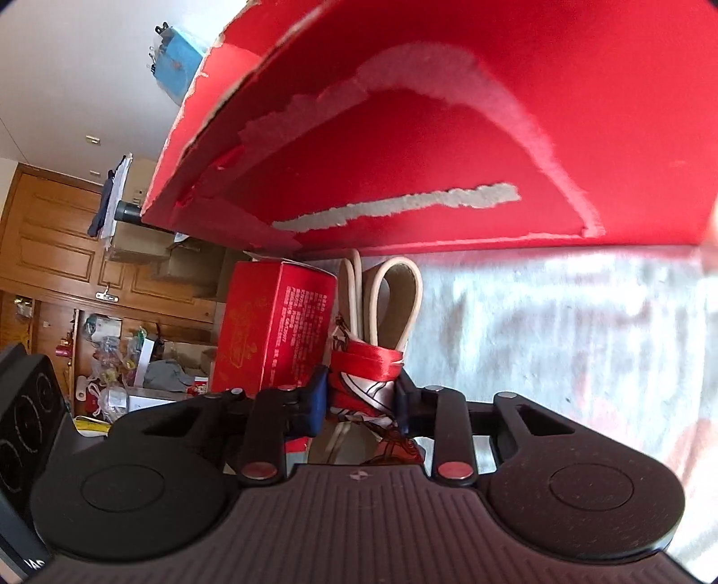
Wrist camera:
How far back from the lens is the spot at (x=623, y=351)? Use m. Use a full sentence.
From where the picture was taken, the spot at (x=623, y=351) is about 0.094 metres away.
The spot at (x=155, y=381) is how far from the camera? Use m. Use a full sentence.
From where the picture was taken, the spot at (x=155, y=381) is about 1.604 metres away.
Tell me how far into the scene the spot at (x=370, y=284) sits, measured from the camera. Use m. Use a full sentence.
Seen from the camera, the spot at (x=370, y=284) lies at a depth of 0.122 metres.
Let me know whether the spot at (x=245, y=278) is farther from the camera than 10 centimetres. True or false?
true
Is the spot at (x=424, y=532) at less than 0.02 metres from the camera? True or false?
false
